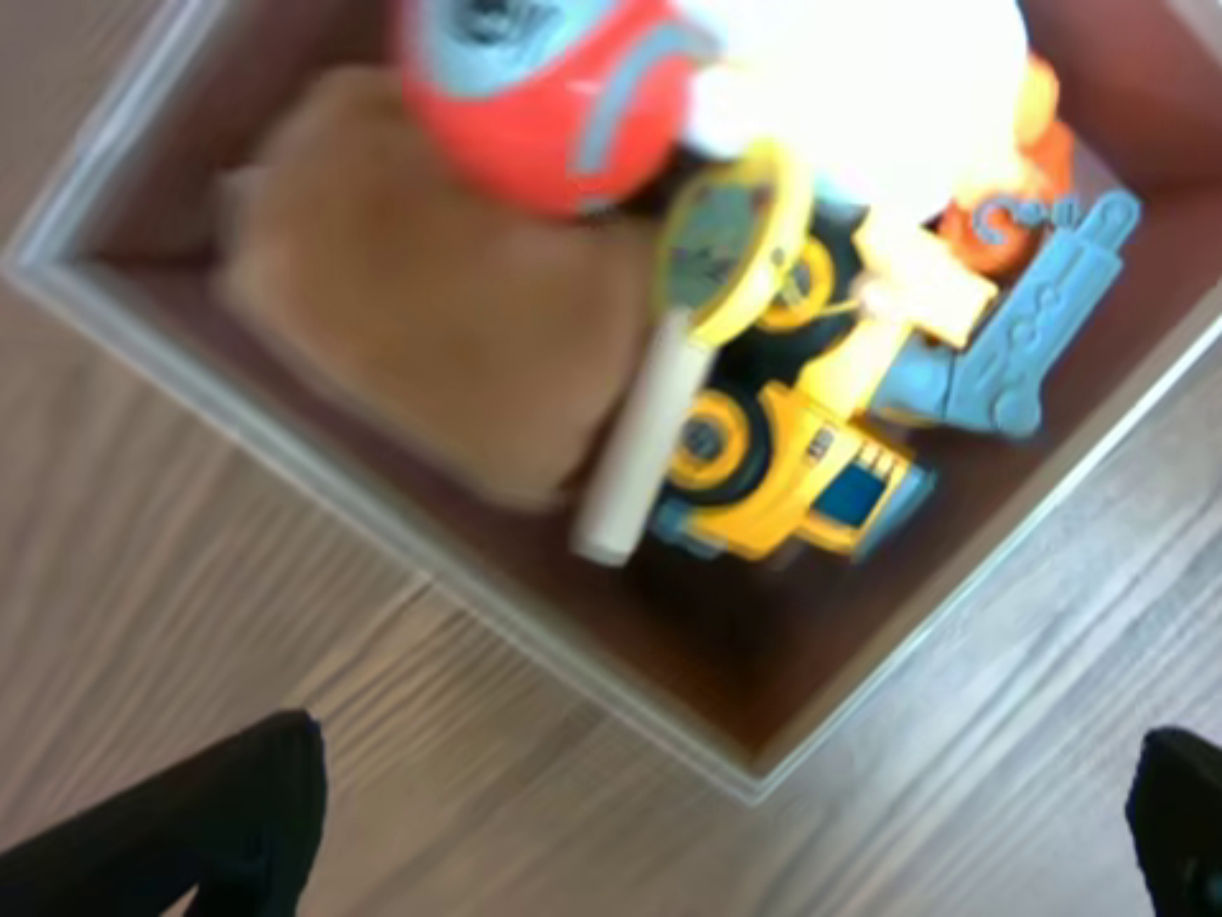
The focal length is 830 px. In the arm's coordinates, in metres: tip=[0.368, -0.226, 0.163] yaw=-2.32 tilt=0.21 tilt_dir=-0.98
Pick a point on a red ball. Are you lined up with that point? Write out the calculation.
Red ball: pixel (543, 77)
Where the gripper would land: (707, 485)
Offset right in the picture ~ -0.032 m
Offset up in the picture ~ 0.087 m
Picture right, in the arm's axes = (cos(yaw), sin(yaw)) = (cos(-2.32), sin(-2.32)) = (-0.681, -0.732)
Picture up, in the arm's axes = (-sin(yaw), cos(yaw)) = (0.732, -0.681)
Move = offset right * picture right + offset up * picture up = -0.032 * (-0.681, -0.732) + 0.087 * (0.732, -0.681) = (0.085, -0.036) m
Target = tip + move = (0.368, -0.226) + (0.085, -0.036) = (0.453, -0.262) m
Length of the move = sqrt(0.085**2 + (-0.036)**2) = 0.092 m
Lined up (within 0.02 m)? 0.092 >= 0.02, so no
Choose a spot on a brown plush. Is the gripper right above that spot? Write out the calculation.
Brown plush: pixel (454, 309)
Where the gripper would land: (707, 485)
Offset right in the picture ~ -0.055 m
Offset up in the picture ~ 0.043 m
Picture right, in the arm's axes = (cos(yaw), sin(yaw)) = (cos(-2.32), sin(-2.32)) = (-0.681, -0.732)
Picture up, in the arm's axes = (-sin(yaw), cos(yaw)) = (0.732, -0.681)
Move = offset right * picture right + offset up * picture up = -0.055 * (-0.681, -0.732) + 0.043 * (0.732, -0.681) = (0.069, 0.011) m
Target = tip + move = (0.368, -0.226) + (0.069, 0.011) = (0.437, -0.215) m
Length of the move = sqrt(0.069**2 + 0.011**2) = 0.070 m
Lined up (within 0.02 m)? 0.070 >= 0.02, so no
